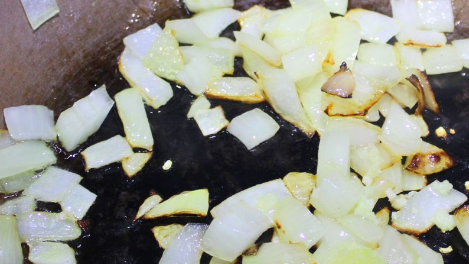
Prompt: Find the distance between the diced onion at x=182, y=205 and the translucent onion piece at x=427, y=207. (Unit: millimeters) Format: JSON
Response: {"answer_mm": 73}

Prompt: How long is the diced onion at x=182, y=205 at its longest point (millimeters)? Format: JSON
Response: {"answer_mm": 20}

Prompt: What depth would a depth sensor at the camera report for the browned onion piece at x=340, y=83 (millimeters)? Format: JSON
Response: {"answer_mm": 282}

Prompt: How far does the translucent onion piece at x=427, y=207 extend at its longest (millimeters)? Format: JSON
Response: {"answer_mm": 22}

Prompt: What is the depth value of the diced onion at x=182, y=205 (millimeters)? Format: JSON
Response: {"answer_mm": 269}

